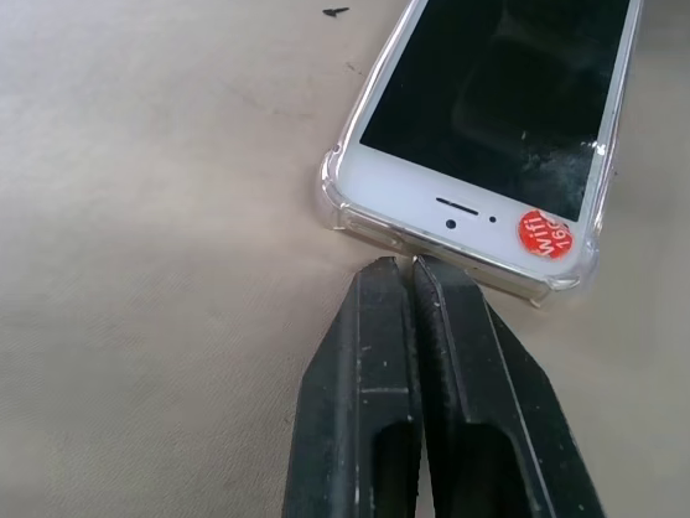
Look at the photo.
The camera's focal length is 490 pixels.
pixel (242, 244) depth estimate: 10.1 cm.
dist pixel (108, 244) to pixel (242, 244): 2.7 cm.
pixel (608, 66) observed depth: 11.8 cm.
depth to pixel (110, 288): 9.5 cm.
pixel (253, 153) depth estimate: 11.2 cm.
estimated depth of pixel (86, 342): 9.0 cm.
pixel (253, 153)–pixel (110, 288) distance: 4.2 cm.
